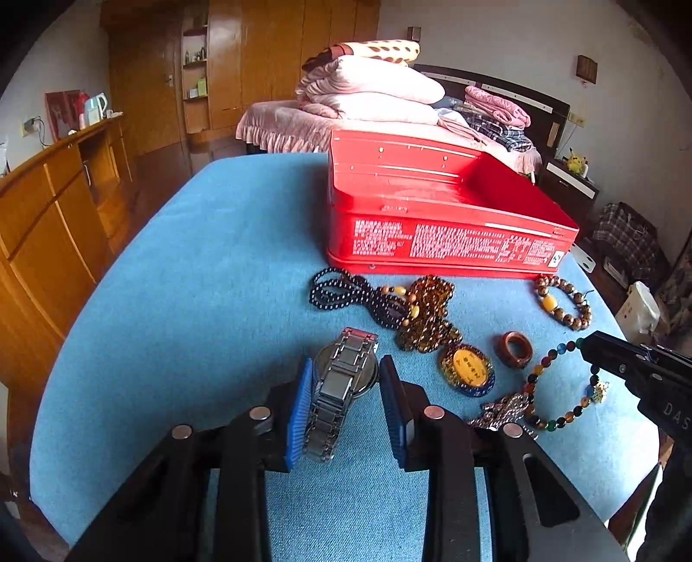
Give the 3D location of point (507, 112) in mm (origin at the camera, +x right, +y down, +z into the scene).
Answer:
(1022, -1150, 1144)

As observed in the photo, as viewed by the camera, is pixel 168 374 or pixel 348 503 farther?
pixel 168 374

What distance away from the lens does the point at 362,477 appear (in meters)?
0.108

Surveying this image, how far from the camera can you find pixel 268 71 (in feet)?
7.314

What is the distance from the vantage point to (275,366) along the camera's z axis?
0.149 meters

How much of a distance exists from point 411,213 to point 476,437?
0.144 m

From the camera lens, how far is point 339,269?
203mm

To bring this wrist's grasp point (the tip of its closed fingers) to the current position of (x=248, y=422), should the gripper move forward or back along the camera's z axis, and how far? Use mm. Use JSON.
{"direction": "back", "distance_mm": 60}

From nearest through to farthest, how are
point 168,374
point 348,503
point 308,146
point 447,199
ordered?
point 348,503, point 168,374, point 447,199, point 308,146

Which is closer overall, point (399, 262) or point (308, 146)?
point (399, 262)

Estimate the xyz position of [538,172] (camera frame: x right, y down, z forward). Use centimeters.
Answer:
(154.5, -97.8, 155.2)

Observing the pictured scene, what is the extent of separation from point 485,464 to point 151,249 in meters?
0.307

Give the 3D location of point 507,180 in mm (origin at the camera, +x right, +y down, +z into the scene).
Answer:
(225, -159, 296)

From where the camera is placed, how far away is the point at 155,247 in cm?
22.1

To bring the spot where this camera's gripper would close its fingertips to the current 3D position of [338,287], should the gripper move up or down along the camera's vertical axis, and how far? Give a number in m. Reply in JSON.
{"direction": "up", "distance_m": 0.040}

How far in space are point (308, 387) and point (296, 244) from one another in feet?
0.511

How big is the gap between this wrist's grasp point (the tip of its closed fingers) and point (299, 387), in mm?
42

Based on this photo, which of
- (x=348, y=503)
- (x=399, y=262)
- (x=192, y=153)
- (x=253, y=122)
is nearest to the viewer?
(x=348, y=503)

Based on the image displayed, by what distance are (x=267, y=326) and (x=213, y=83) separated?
3.376 metres

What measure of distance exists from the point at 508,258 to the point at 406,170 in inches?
8.97

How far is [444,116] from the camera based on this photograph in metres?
1.298

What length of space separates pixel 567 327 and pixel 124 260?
442mm

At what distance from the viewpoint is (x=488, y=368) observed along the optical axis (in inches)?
5.80

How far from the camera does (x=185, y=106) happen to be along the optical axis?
2190 millimetres

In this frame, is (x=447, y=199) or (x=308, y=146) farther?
(x=308, y=146)

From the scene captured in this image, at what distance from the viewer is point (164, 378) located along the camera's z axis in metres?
0.132

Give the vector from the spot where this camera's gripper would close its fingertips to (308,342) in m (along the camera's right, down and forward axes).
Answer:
(-0.023, -0.005, 0.032)
